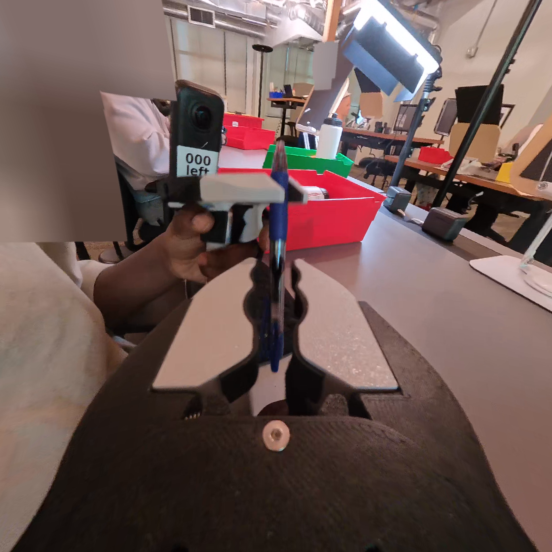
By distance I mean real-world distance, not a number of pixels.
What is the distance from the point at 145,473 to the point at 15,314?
0.581 feet

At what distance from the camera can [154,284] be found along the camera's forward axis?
290mm

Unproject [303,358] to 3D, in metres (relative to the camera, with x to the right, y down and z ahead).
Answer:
(0.008, 0.025, 0.071)

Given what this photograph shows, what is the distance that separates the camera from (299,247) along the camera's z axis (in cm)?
44.6

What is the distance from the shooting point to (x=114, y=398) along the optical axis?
6.0 centimetres

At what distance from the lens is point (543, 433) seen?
215mm

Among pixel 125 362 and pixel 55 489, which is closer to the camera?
pixel 55 489

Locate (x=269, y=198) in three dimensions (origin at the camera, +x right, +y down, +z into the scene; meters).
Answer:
(-0.003, -0.041, 0.122)

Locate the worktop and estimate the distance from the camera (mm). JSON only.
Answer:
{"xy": [433, 298], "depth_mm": 368}

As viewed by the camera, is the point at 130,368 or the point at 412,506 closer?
the point at 412,506

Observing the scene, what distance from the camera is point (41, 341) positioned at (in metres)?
0.16

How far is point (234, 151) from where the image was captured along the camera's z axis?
1.32 m

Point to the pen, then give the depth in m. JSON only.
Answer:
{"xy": [277, 209], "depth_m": 0.132}

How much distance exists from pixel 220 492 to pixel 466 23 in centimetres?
663.7

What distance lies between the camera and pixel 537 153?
41.1 centimetres

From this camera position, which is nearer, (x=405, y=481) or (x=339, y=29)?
(x=405, y=481)

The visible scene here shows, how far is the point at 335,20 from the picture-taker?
4.20m

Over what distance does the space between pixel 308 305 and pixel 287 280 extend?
0.900ft

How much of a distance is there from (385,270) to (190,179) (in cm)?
38.0
